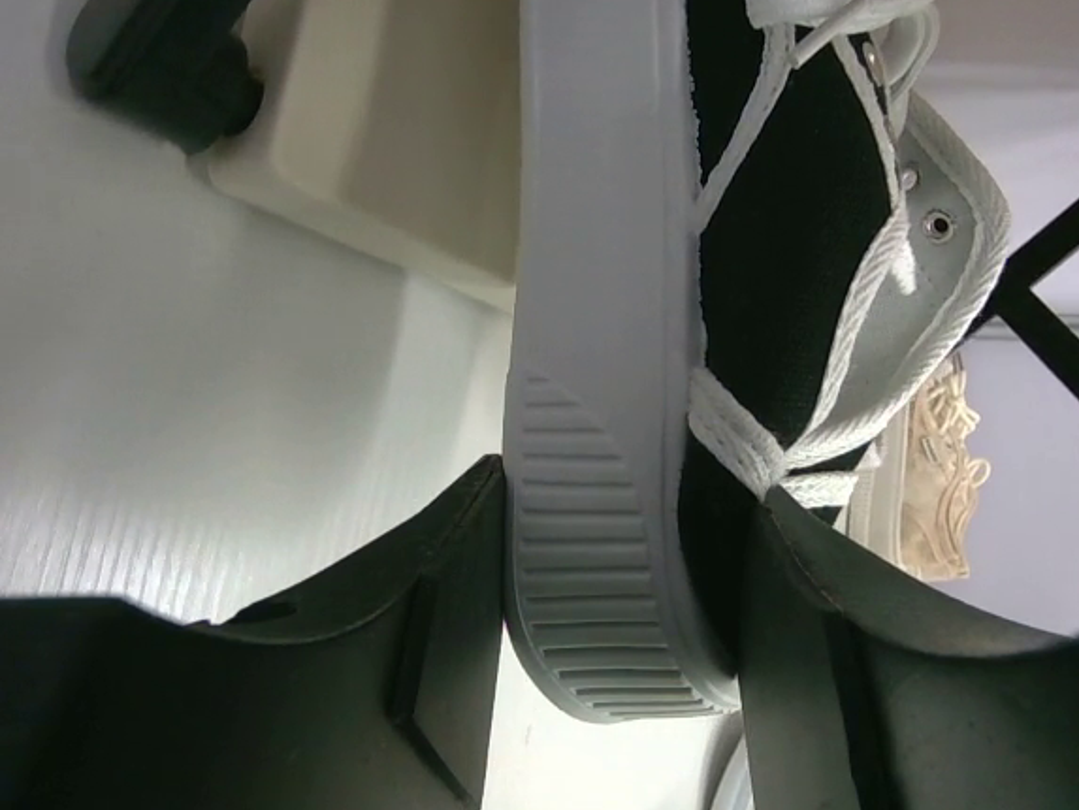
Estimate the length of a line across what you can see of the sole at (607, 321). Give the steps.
Real span ≈ 3.1 cm
Edges: (515, 328), (697, 315)
Span in the image = √((697 - 515)² + (328 - 315)²) = 182 px
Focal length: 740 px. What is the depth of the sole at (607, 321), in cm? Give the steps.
Distance = focal length · real span / span in the image = 740 · 3.1 / 182 = 12.6 cm
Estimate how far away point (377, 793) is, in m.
0.07
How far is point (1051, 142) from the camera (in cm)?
56.7
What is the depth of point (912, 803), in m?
0.06
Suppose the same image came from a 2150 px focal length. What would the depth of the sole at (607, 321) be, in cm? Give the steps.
Distance = focal length · real span / span in the image = 2150 · 3.1 / 182 = 36.6 cm
